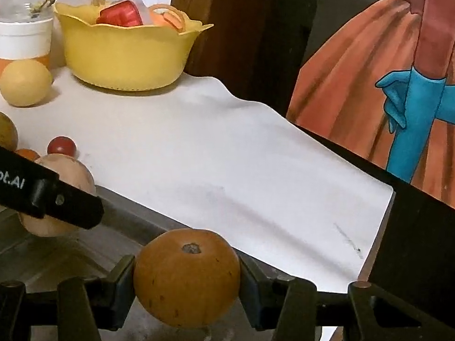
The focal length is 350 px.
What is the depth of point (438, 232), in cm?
59.6
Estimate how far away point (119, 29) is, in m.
0.36
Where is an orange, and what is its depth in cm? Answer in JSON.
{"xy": [187, 278], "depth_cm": 11.6}
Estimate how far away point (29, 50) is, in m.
0.37
